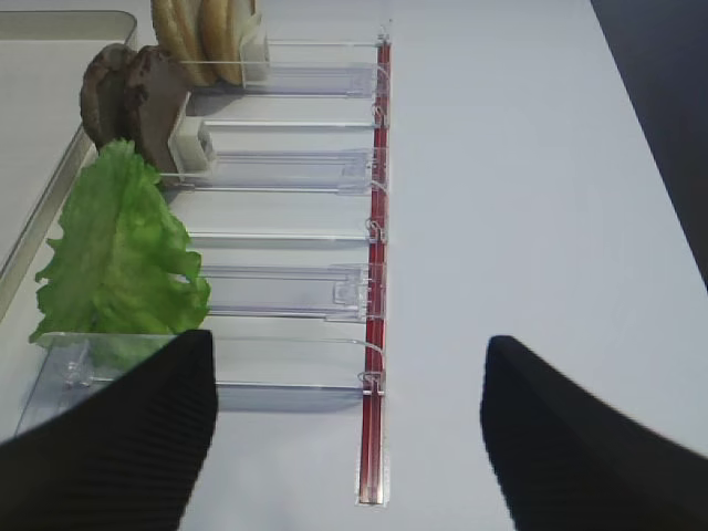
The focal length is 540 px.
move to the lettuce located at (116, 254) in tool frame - 12.4 centimeters left, 3.9 centimeters down, 15.9 centimeters forward
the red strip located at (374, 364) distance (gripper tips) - 19.5 centimeters
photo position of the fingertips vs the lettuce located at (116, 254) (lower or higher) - lower
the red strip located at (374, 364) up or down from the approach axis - down
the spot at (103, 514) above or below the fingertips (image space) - below
